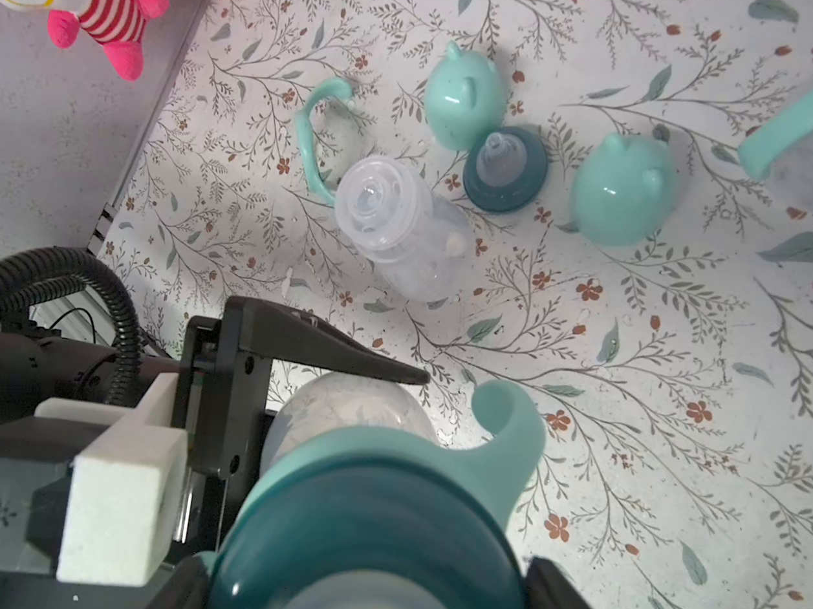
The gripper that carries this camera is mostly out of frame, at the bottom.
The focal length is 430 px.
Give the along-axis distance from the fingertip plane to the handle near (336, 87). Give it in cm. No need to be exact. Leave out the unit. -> 43
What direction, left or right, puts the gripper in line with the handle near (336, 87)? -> left
